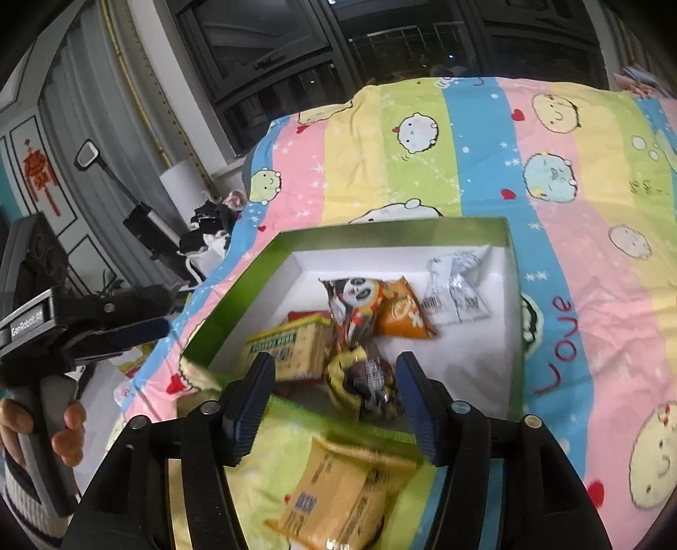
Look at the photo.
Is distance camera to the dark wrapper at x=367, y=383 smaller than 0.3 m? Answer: Yes
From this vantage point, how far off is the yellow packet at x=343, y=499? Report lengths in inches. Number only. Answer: 4.8
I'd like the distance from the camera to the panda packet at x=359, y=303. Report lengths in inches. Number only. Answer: 7.9
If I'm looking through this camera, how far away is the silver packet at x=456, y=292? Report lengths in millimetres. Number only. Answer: 203
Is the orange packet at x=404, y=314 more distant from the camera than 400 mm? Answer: No
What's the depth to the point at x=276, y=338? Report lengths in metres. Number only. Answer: 0.219
